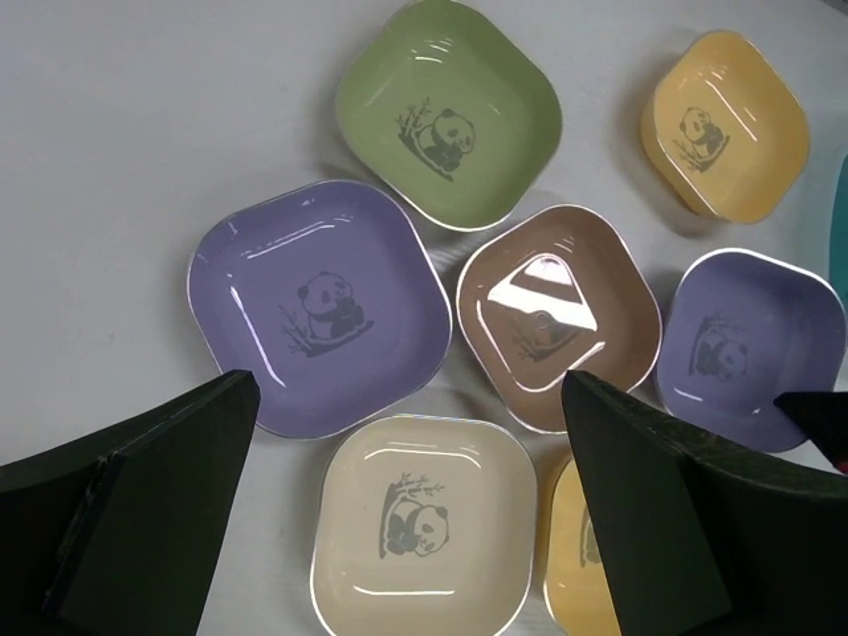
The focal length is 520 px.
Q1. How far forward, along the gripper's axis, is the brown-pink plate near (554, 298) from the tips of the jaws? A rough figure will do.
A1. About 7 inches

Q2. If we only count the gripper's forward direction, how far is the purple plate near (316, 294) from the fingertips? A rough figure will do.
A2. About 6 inches

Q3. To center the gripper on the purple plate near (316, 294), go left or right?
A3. Left

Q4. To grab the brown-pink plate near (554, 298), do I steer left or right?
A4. Right

